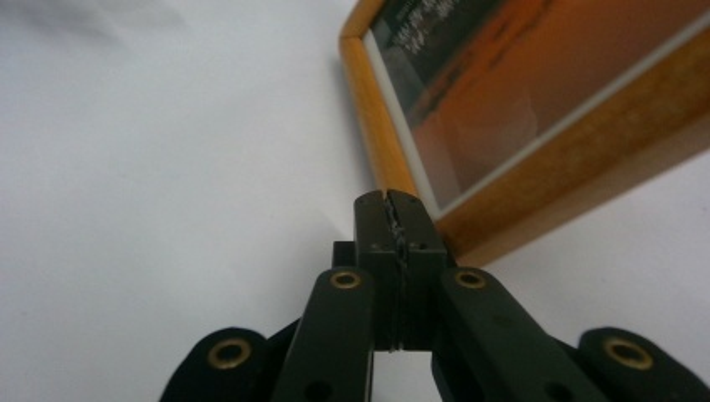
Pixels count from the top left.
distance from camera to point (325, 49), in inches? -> About 7.2 inches from the camera.
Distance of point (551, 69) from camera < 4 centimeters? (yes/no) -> no
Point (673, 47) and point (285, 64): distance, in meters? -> The distance is about 0.147 meters.
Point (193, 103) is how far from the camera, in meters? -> 0.156 meters or so.
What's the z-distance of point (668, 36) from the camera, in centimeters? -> Looks like 6.7 centimeters.
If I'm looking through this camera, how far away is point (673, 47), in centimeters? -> I'd say 6.4 centimeters.
